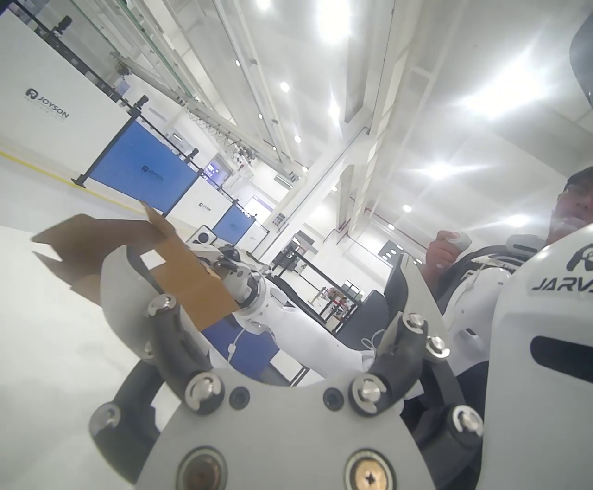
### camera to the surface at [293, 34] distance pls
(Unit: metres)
4.111 metres

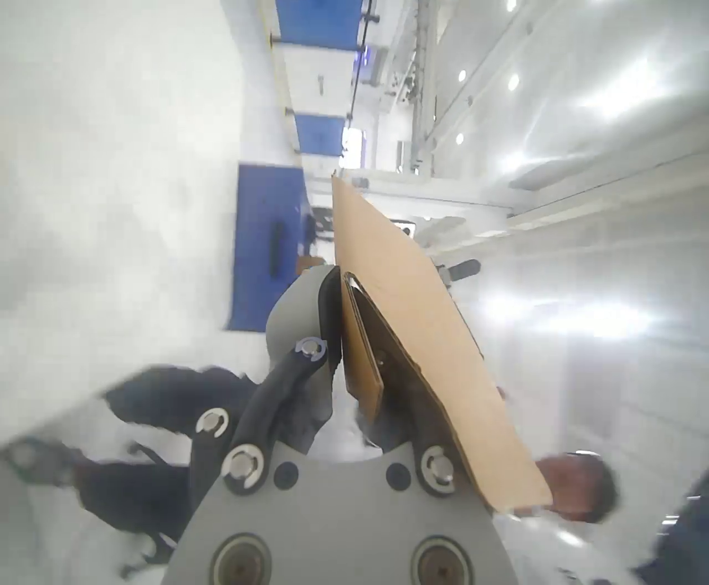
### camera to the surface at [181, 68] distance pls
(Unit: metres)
0.344 metres

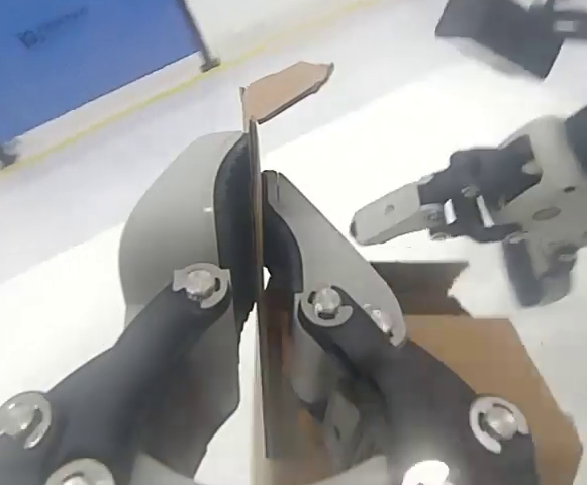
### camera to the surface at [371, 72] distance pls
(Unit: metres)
2.340 metres

